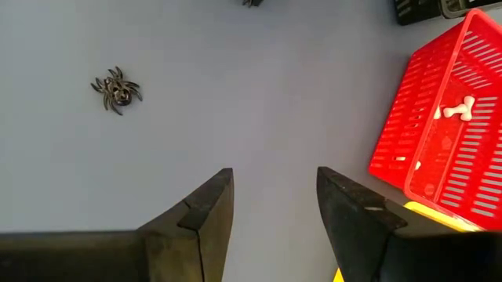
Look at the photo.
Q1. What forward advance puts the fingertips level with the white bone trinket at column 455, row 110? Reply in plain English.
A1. For the fingertips to be even with the white bone trinket at column 455, row 110, the arm must advance 14.9 cm.

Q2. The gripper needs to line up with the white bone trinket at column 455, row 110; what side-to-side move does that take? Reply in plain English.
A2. The lateral offset of the white bone trinket at column 455, row 110 from the gripper fingertips is 19.2 cm to the right.

